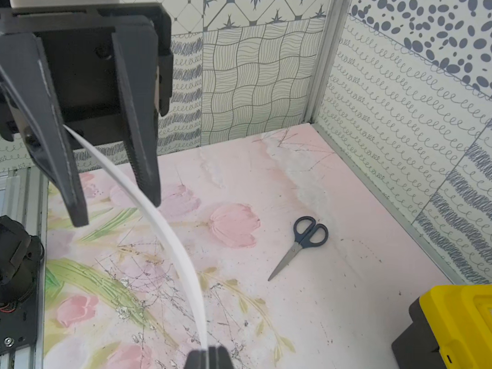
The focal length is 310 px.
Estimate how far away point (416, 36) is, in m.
0.572
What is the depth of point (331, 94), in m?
0.829
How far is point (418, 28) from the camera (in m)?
0.566
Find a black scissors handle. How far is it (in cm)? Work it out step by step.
Pixel: (301, 235)
Opposite edges: (294, 233), (327, 230)
Apparent size = sqrt((327 - 294)**2 + (233 - 230)**2) = 33 px
True size ~ 7.0 cm
Depth = focal length * true size / apparent size = 310 * 7.0 / 33 = 65.8 cm
